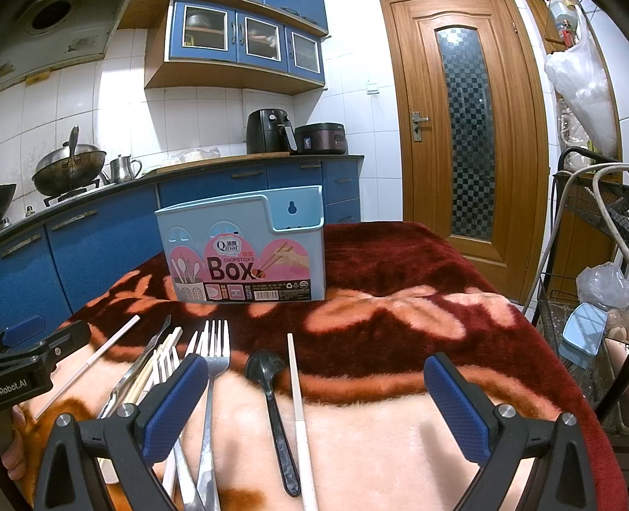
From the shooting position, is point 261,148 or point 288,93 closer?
point 261,148

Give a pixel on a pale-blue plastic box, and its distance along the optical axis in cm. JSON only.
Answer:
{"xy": [246, 244], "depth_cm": 25.1}

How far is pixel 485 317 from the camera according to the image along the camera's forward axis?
0.20 meters

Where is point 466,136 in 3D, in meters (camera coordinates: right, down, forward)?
(0.810, -0.663, 1.136)

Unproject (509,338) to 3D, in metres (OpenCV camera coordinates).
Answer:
(0.161, 0.064, 0.165)

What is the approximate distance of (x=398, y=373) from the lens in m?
0.15

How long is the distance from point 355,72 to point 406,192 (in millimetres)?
846

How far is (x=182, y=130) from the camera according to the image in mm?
1144

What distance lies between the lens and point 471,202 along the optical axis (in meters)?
1.24

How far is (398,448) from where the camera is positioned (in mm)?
102

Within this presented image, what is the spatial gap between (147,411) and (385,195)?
1630 mm

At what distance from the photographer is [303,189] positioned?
292 millimetres

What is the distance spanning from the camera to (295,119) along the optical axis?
1748mm

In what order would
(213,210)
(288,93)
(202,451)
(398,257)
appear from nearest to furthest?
(202,451) < (213,210) < (398,257) < (288,93)

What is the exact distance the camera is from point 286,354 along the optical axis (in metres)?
0.18

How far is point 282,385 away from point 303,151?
1488mm

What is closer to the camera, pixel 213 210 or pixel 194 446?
pixel 194 446

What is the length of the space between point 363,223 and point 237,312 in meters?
0.37
